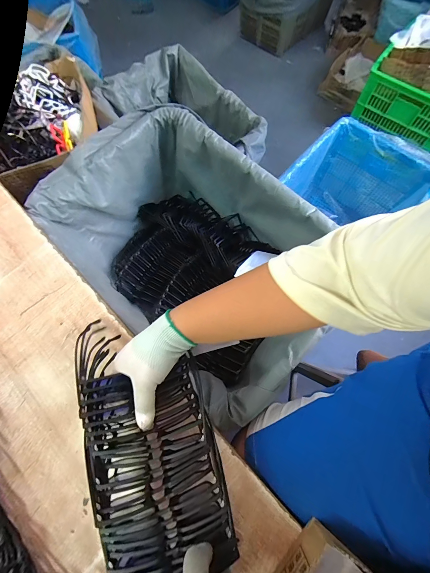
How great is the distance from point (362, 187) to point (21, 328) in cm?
147.5

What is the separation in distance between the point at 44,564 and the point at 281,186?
0.757m

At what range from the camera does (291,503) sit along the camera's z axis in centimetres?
37.0

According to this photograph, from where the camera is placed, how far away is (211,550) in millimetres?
286

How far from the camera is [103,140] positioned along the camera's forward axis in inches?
24.31

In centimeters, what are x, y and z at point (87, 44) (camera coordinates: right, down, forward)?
(-70.4, -133.9, 141.4)

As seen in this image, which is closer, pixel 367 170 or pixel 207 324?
pixel 207 324

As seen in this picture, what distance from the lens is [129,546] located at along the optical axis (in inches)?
11.54

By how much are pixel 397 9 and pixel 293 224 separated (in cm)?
182.7

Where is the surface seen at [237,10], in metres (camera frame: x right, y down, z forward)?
(0.147, -1.807, 1.692)

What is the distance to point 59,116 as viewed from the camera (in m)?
0.948

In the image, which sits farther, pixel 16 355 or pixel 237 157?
pixel 237 157

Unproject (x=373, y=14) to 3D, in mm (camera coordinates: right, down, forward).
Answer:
(1103, -1897, 1816)

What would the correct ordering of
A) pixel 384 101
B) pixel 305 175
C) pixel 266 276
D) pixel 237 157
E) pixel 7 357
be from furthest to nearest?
1. pixel 384 101
2. pixel 305 175
3. pixel 237 157
4. pixel 7 357
5. pixel 266 276

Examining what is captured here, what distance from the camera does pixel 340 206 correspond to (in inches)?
54.61

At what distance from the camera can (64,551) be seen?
354 mm

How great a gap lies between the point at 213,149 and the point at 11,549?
799mm

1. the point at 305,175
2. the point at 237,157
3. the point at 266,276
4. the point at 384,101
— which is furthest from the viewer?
the point at 384,101

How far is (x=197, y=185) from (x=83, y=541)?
790 millimetres

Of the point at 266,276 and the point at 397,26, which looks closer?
the point at 266,276

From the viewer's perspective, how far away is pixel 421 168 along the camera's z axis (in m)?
1.063

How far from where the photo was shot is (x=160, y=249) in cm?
79.6

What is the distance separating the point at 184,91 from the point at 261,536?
1575 mm
